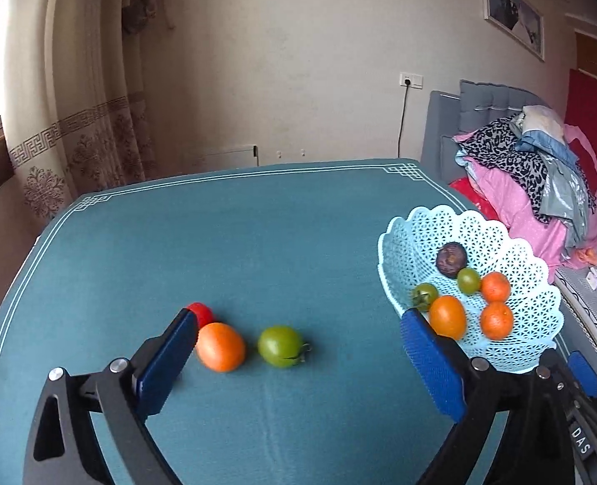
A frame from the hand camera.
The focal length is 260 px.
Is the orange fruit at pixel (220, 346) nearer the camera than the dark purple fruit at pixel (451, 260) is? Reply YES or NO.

YES

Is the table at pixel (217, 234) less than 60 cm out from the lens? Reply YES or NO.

YES

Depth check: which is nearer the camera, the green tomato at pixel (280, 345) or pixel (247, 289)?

the green tomato at pixel (280, 345)

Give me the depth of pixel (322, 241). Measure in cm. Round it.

32 cm

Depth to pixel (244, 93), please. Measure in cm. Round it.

117 cm

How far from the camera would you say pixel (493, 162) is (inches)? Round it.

41 in

